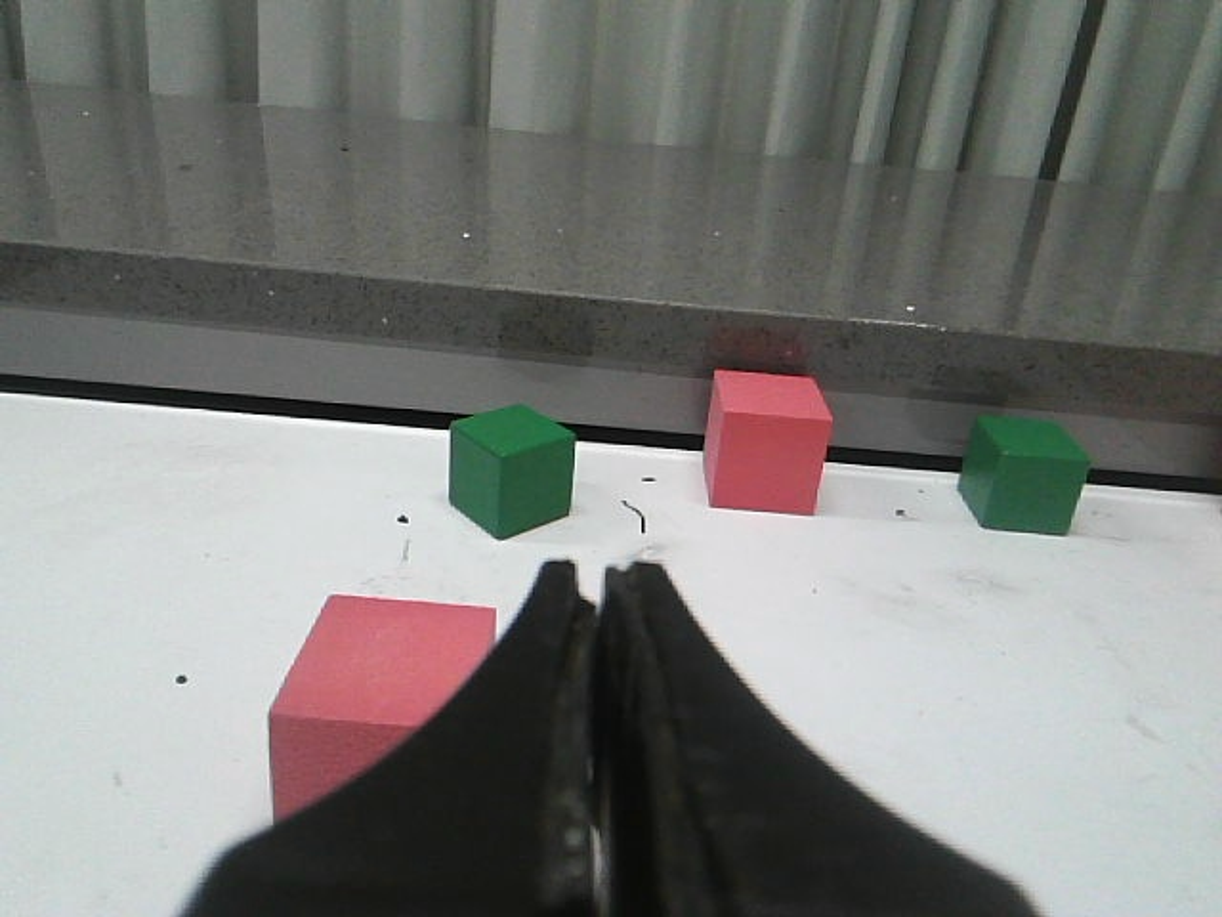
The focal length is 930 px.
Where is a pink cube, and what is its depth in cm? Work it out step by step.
Location: (768, 442)
Opposite edges: (762, 511), (773, 374)
Apparent span = sqrt((773 - 762)^2 + (511 - 374)^2) = 137 px
Actual span ≈ 8.1 cm
Depth = focal length * actual span / apparent span = 930 * 8.1 / 137 = 55.0 cm
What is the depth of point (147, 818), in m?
0.308
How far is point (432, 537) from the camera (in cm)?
47.5
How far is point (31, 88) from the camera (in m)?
1.066
